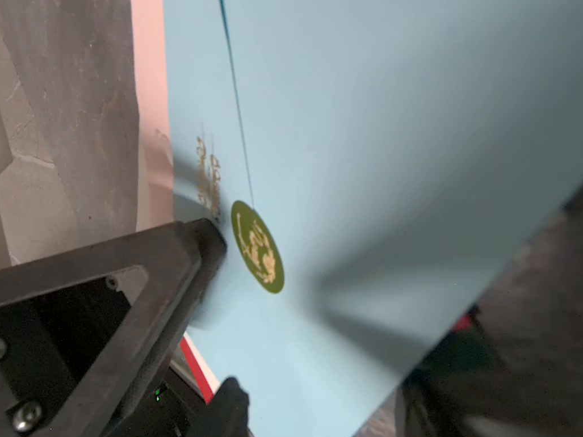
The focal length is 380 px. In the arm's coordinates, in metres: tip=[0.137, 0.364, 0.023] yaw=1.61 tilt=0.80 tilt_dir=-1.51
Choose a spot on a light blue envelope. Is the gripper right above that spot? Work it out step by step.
Light blue envelope: at (441, 7)
Spot straight below the gripper: (362, 364)
Gap right in the picture ≈ 0.012 m
Gap up in the picture ≈ 0.084 m
Picture right, in the arm's axes = (cos(yaw), sin(yaw)) = (cos(1.61), sin(1.61)) = (-0.039, 0.999)
Picture up, in the arm's axes = (-sin(yaw), cos(yaw)) = (-0.999, -0.039)
Move = gap right × picture right + gap up × picture up = 0.012 × (-0.039, 0.999) + 0.084 × (-0.999, -0.039) = (-0.084, 0.009) m
Target = tip + move = (0.137, 0.364) + (-0.084, 0.009) = (0.053, 0.373) m
Length of the move = √((-0.084)² + 0.009²) = 0.084 m
Lined up (within 0.02 m)? 0.084 ≥ 0.02, so no
